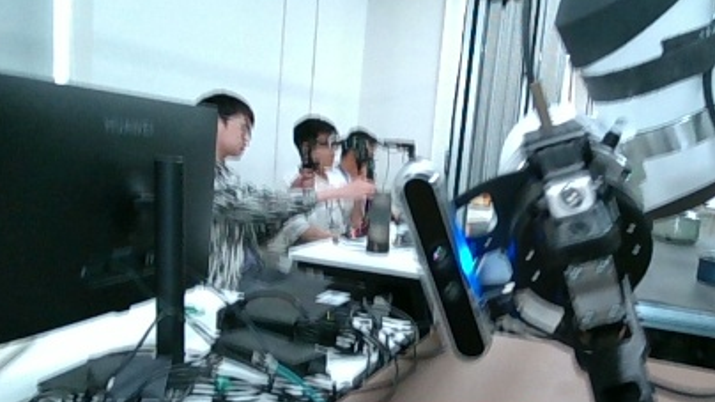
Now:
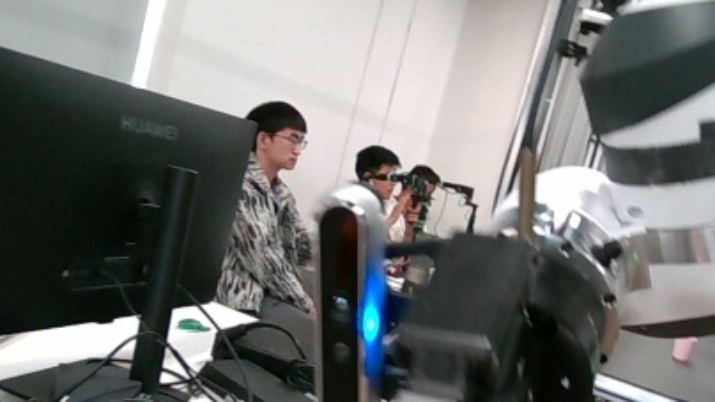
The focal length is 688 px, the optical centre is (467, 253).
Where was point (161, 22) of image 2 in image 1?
[71, 25]
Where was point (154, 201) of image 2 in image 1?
[147, 192]
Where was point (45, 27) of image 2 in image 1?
out of view
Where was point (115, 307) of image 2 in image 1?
[130, 294]
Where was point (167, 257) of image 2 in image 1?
[170, 242]
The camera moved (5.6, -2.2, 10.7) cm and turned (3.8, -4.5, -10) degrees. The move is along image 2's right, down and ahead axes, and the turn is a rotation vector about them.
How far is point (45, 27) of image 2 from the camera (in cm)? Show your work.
Same point in image 1: out of view, so can't triangulate
Estimated depth ~ 242.0 cm
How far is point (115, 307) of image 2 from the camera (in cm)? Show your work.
Same point in image 1: (130, 294)
Lens distortion: small
Corrected for the turn = (130, 294) rotated by (-3.8, 4.5, 10) degrees = (188, 285)
Disparity in x = 188 - 115 = 73 px
Pixels from centre = 188 - 467 = -279 px
Depth = (focal length * move right - pixels from centre * move ahead) / disparity = (688 * 5.6 - (-279) * 10.7) / 73 = (3852.8 - (-2985.3)) / 73 = 6838.1 / 73 = 93.7 cm
